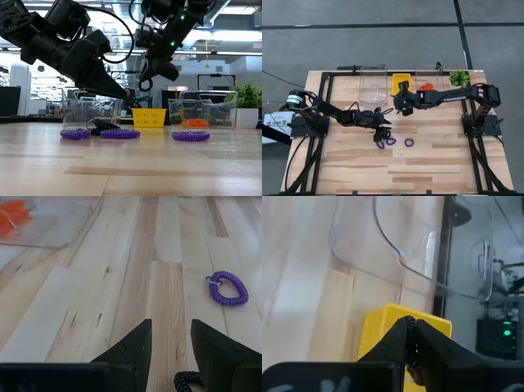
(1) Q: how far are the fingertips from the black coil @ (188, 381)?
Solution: 6.7 centimetres
